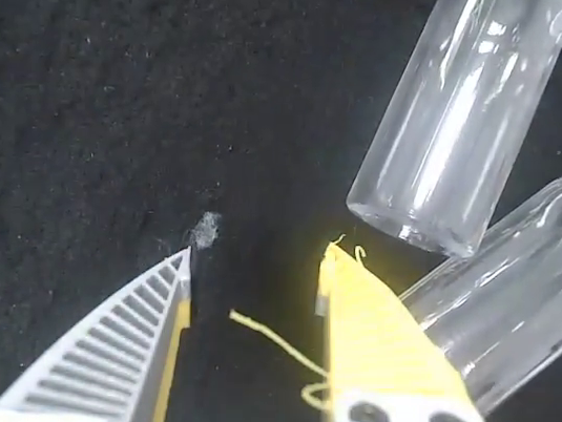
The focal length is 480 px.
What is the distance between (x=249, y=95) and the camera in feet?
0.54

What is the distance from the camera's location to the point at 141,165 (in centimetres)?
15.6

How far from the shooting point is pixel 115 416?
7.6cm

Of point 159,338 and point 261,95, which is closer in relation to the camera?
point 159,338

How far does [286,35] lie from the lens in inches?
6.55

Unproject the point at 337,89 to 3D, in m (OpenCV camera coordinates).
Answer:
(0.020, -0.043, 0.170)

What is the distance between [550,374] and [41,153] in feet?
0.65

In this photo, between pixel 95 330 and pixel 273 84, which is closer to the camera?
pixel 95 330

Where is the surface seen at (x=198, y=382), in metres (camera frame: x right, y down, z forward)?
(-0.028, 0.057, 0.159)

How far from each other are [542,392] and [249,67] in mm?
159

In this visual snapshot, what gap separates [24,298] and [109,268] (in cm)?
2.8

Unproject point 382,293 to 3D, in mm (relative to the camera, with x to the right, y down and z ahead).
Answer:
(23, 19, 113)

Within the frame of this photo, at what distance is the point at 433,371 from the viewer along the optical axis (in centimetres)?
8.9

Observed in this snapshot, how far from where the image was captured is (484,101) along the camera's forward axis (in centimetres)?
14.3

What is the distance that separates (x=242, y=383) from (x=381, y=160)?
0.09 meters

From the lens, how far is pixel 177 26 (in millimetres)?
159

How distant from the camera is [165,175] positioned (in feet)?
0.52

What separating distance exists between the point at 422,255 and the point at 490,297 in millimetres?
26

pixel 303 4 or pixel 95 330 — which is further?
pixel 303 4

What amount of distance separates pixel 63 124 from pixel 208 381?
98mm

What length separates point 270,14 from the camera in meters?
0.17
